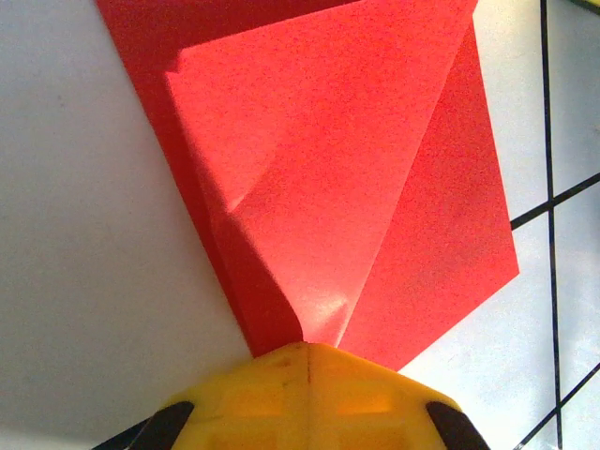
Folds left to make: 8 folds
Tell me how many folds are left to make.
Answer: 8 folds
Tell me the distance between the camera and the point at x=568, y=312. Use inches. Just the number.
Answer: 6.5
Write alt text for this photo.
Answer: A yellow gripper reaches in from the bottom edge towards folded red paper on a pale surface with black lines.
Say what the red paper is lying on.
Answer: The red paper is lying on a white surface marked with black lines.
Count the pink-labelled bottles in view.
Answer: There are no pink-labelled bottles in view.
